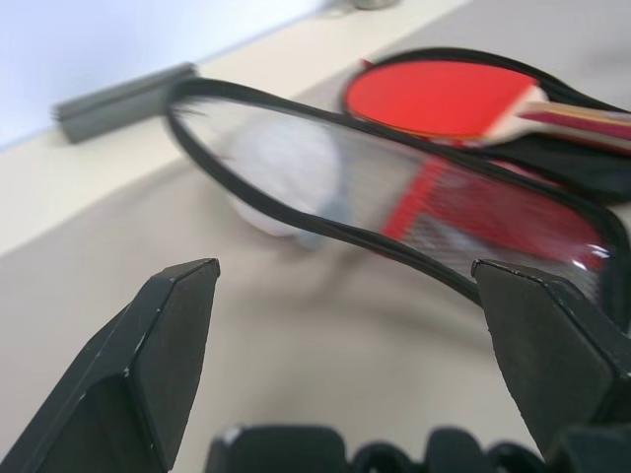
1. Guess how far the spot at column 520, row 286 is from the lens.
3.2 inches.
2. Which one is less deep in the scene, the spot at column 618, row 348 or the spot at column 537, row 86?
The spot at column 618, row 348.
3. Judging from the image, how far is the spot at column 540, row 417 from the spot at column 520, row 286?
1.0 inches.
